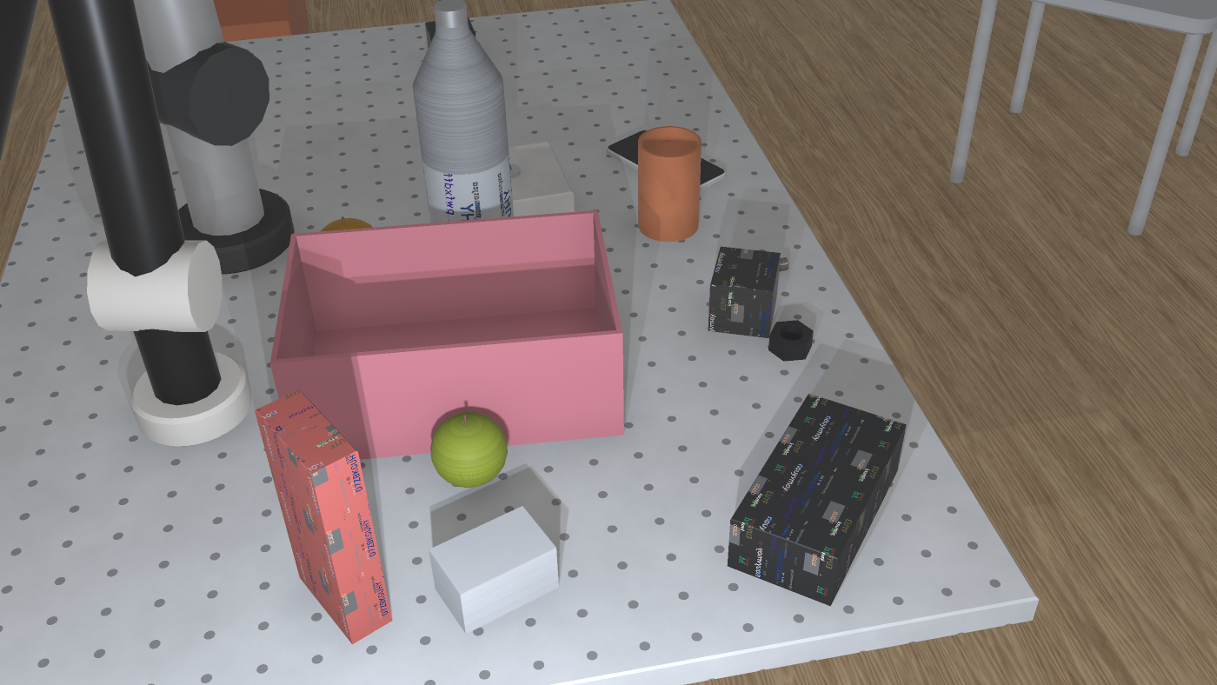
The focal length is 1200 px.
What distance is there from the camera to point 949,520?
101.9 centimetres

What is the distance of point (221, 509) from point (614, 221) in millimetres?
569

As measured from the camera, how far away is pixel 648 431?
1111 mm

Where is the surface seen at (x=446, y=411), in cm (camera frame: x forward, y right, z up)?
(106.5, -14.4, -6.2)

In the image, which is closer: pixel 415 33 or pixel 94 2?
pixel 94 2

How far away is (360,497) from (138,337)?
336 mm

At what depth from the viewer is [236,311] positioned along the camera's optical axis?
1.27m

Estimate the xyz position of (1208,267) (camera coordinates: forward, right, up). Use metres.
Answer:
(2.337, 1.173, 0.147)

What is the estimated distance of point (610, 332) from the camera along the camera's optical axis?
1035 mm

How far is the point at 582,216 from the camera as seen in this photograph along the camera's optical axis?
3.892ft

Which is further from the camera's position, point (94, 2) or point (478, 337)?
point (478, 337)

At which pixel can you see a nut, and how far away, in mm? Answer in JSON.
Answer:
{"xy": [790, 340], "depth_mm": 1181}

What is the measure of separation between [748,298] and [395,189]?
19.70 inches

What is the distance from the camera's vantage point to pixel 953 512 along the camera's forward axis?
3.364 feet

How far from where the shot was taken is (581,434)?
110.1 centimetres

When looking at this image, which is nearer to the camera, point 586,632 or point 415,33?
point 586,632

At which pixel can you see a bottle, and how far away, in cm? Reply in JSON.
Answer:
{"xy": [462, 123], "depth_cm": 114.5}

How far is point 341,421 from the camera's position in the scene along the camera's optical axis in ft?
3.47

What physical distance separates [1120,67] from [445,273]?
2.41 m
